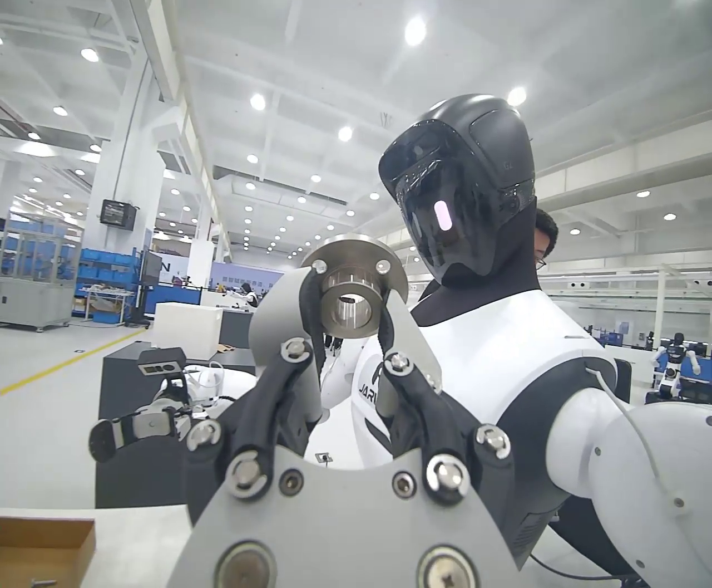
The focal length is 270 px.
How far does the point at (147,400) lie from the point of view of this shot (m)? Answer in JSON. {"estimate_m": 1.087}
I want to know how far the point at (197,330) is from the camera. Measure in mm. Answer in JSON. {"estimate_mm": 1250}
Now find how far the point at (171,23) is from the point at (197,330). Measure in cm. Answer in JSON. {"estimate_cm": 541.3}
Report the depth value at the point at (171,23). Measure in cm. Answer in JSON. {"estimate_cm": 368.4}
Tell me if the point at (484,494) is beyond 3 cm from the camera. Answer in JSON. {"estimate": true}
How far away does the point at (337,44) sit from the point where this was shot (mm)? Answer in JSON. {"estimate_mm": 3807}
